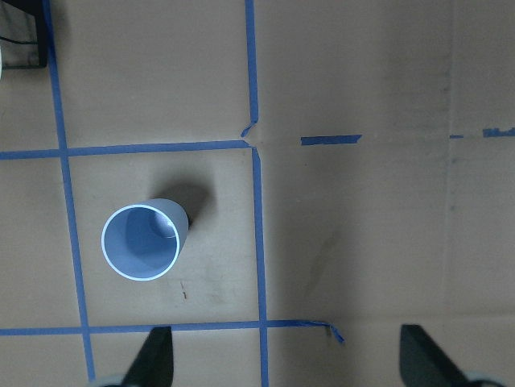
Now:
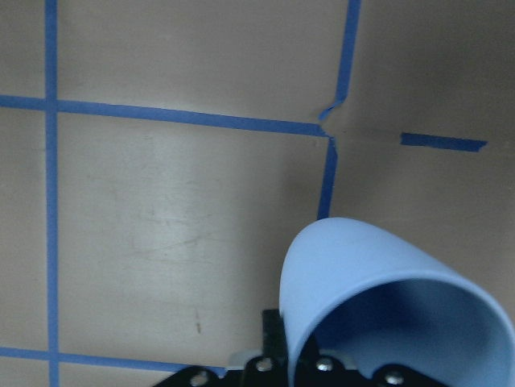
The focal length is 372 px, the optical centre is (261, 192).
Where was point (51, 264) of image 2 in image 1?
[76, 262]
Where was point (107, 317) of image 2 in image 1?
[119, 295]
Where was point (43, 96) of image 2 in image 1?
[57, 147]
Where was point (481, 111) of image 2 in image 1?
[353, 114]
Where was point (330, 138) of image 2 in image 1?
[252, 148]
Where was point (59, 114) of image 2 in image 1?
[69, 157]
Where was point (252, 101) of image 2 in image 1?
[196, 131]
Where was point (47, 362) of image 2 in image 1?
[81, 335]
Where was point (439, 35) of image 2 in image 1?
[313, 69]
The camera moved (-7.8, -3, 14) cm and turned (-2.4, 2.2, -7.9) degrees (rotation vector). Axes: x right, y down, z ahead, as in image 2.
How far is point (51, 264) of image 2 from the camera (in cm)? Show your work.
In image 1: (76, 262)
Lens distortion: small
With the camera's turn undone = (76, 262) rotated by (2.4, -2.2, 7.9) degrees = (52, 220)
Shift in y = 220 - 264 = -44 px
Pixels from centre = 220 - 192 = 28 px
Depth = (focal length * move down - pixels from centre * move ahead) / shift = (372 * (-3) - 28 * 14) / (-44) = (-1116 - 392) / (-44) = -1508 / (-44) = 34.3 cm
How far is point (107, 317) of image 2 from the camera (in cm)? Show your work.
In image 1: (119, 295)
Lens distortion: small
With the camera's turn undone = (119, 295) rotated by (2.4, -2.2, 7.9) degrees = (92, 258)
Shift in y = 258 - 317 = -59 px
Pixels from centre = 258 - 192 = 66 px
Depth = (focal length * move down - pixels from centre * move ahead) / shift = (372 * (-3) - 66 * 14) / (-59) = (-1116 - 924) / (-59) = -2040 / (-59) = 34.6 cm
